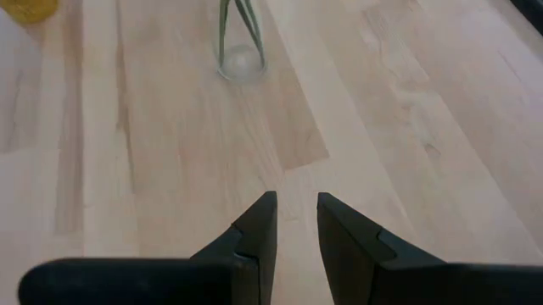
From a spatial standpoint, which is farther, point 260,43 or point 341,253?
point 260,43

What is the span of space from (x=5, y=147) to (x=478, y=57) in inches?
20.70

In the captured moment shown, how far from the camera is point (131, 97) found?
0.302m

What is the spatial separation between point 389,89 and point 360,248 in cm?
27.6

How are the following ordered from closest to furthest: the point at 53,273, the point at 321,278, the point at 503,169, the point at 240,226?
1. the point at 53,273
2. the point at 240,226
3. the point at 321,278
4. the point at 503,169

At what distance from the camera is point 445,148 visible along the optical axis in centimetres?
27.3

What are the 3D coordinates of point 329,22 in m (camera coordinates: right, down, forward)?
(0.070, -0.165, 0.343)

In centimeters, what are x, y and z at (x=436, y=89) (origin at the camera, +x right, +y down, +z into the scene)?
(18.0, -7.1, 30.1)

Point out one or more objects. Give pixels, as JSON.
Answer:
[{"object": "glass vase", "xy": [240, 58]}]

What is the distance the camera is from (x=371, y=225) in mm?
76

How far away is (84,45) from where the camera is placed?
1.090ft

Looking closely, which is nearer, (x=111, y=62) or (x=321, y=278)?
(x=321, y=278)

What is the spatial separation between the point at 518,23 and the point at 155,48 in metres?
0.446

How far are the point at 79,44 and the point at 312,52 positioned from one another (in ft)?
0.934

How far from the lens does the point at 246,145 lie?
0.277 meters

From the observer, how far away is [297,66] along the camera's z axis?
316 mm

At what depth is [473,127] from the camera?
0.924ft

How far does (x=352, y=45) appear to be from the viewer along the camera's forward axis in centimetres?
32.7
